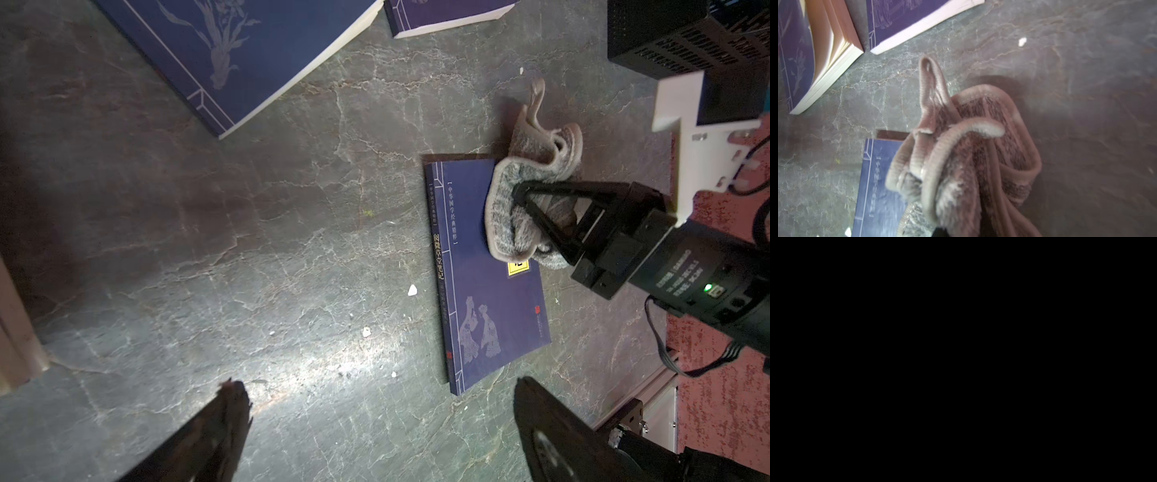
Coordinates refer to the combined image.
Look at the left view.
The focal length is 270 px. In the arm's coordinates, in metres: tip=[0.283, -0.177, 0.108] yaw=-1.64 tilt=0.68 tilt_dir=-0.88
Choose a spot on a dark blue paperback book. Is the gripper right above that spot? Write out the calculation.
Dark blue paperback book: pixel (491, 299)
Where the gripper would land: (308, 318)
Error right in the picture ≈ 0.169 m
Error up in the picture ≈ -0.007 m (measured parallel to the ground, though from here the point appears above the landing spot)
Picture right, in the arm's axes = (cos(yaw), sin(yaw)) = (cos(-1.64), sin(-1.64)) = (-0.069, -0.998)
Picture up, in the arm's axes = (-sin(yaw), cos(yaw)) = (0.998, -0.069)
Move = error right · picture right + error up · picture up = 0.169 · (-0.069, -0.998) + (-0.007) · (0.998, -0.069) = (-0.019, -0.168) m
Target = tip + move = (0.283, -0.177) + (-0.019, -0.168) = (0.264, -0.345) m
Length of the move = √((-0.019)² + (-0.168)²) = 0.169 m
Lined up (within 0.02 m)? 0.169 ≥ 0.02, so no
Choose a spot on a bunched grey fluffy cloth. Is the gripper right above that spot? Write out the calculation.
Bunched grey fluffy cloth: pixel (504, 221)
Where the gripper would land: (308, 318)
Error right in the picture ≈ 0.179 m
Error up in the picture ≈ 0.062 m
Picture right, in the arm's axes = (cos(yaw), sin(yaw)) = (cos(-1.64), sin(-1.64)) = (-0.069, -0.998)
Picture up, in the arm's axes = (-sin(yaw), cos(yaw)) = (0.998, -0.069)
Move = error right · picture right + error up · picture up = 0.179 · (-0.069, -0.998) + 0.062 · (0.998, -0.069) = (0.050, -0.183) m
Target = tip + move = (0.283, -0.177) + (0.050, -0.183) = (0.333, -0.360) m
Length of the move = √(0.050² + (-0.183)²) = 0.190 m
Lined up (within 0.02 m)? 0.190 ≥ 0.02, so no
